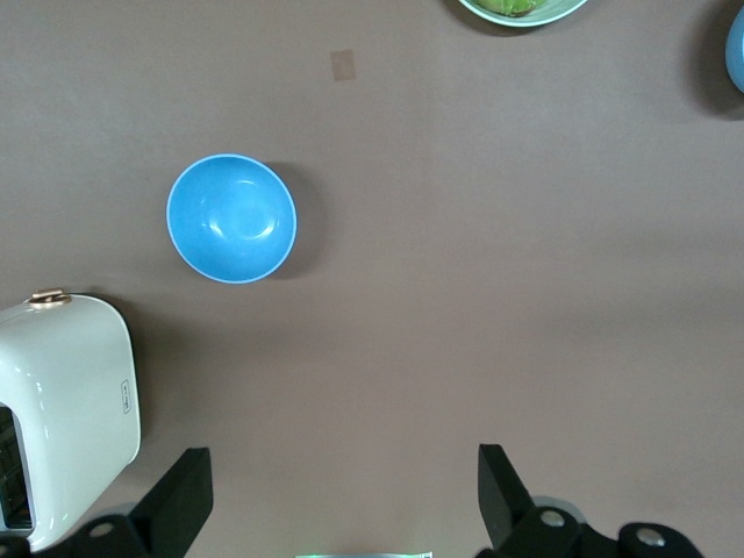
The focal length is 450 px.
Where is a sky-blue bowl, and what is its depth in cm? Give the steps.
Position in the image: (230, 214)
Edges: (166, 218), (295, 218)
Apparent size = 295 - 166 = 129 px
Physical size ~ 13.3 cm
Depth = focal length * physical size / apparent size = 450 * 13.3 / 129 = 46.4 cm
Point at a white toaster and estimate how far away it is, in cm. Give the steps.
Position in the image: (68, 386)
Edges: (70, 294), (70, 527)
Apparent size = 527 - 294 = 233 px
Physical size ~ 24.2 cm
Depth = focal length * physical size / apparent size = 450 * 24.2 / 233 = 46.7 cm
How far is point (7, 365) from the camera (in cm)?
38.5
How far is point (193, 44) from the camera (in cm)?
48.0
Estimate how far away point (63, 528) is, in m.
0.439
